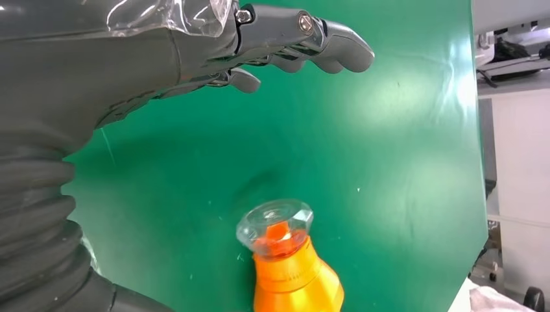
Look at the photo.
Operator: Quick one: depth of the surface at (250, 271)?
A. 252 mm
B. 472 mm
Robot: A.
